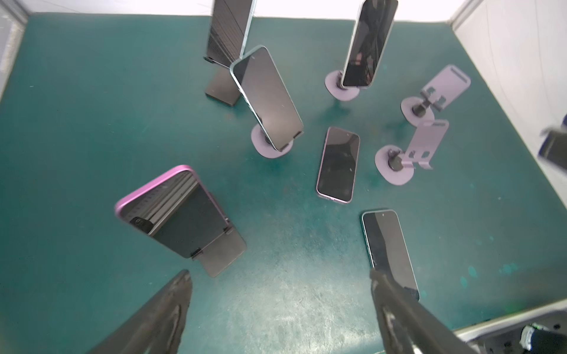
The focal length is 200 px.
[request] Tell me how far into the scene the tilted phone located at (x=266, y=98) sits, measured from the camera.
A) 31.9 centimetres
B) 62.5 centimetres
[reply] A
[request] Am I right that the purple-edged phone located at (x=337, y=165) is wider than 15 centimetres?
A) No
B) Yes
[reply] A
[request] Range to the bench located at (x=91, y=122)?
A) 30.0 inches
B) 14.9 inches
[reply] B
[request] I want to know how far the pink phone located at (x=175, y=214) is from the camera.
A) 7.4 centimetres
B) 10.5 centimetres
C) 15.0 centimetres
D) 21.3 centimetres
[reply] D
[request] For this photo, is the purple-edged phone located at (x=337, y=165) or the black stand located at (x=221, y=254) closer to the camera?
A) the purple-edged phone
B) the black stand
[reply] B
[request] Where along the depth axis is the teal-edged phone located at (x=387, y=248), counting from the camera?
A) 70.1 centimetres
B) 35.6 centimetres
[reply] B
